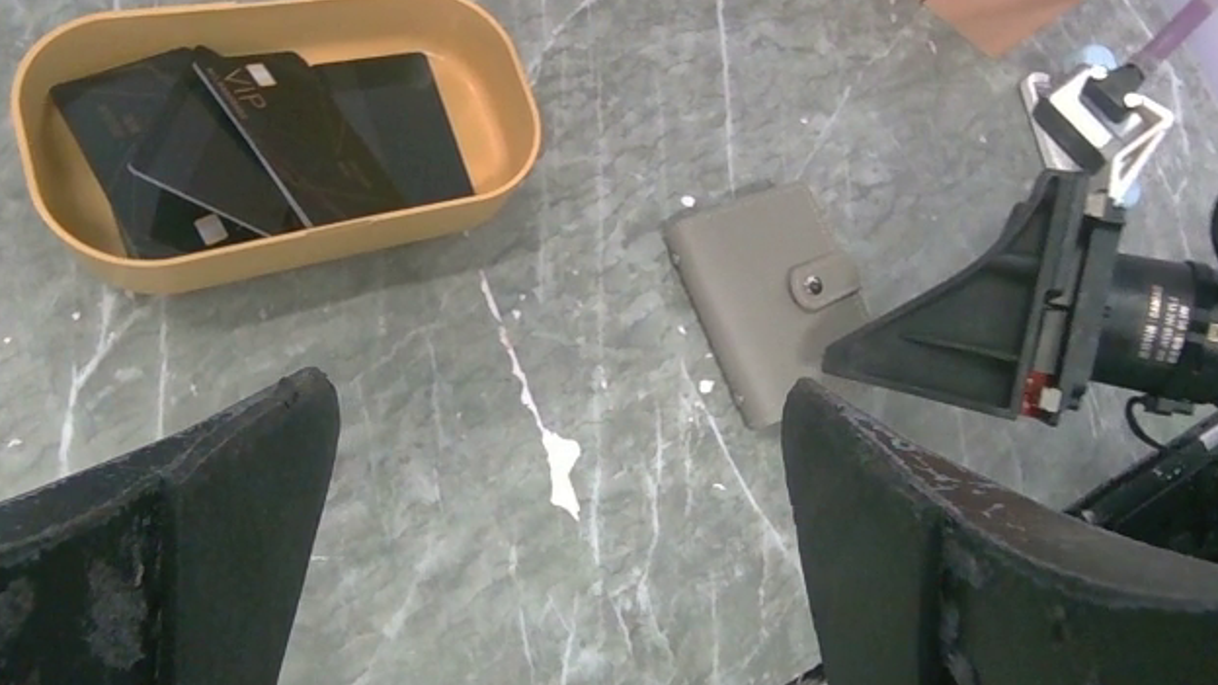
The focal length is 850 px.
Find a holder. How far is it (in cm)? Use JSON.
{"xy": [764, 295], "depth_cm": 40.3}
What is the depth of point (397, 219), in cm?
32.5
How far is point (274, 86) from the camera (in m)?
0.347
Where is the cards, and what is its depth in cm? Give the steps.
Location: (256, 139)
Endpoints: (92, 170), (440, 98)
Apparent size = √((440 - 92)² + (170 - 98)²) = 355 px
Physical size ≈ 14.6 cm
Distance = focal length · physical size / apparent size = 850 · 14.6 / 355 = 35.0 cm
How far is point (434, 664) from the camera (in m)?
0.320
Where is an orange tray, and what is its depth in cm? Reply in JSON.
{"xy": [278, 262], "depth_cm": 32.1}
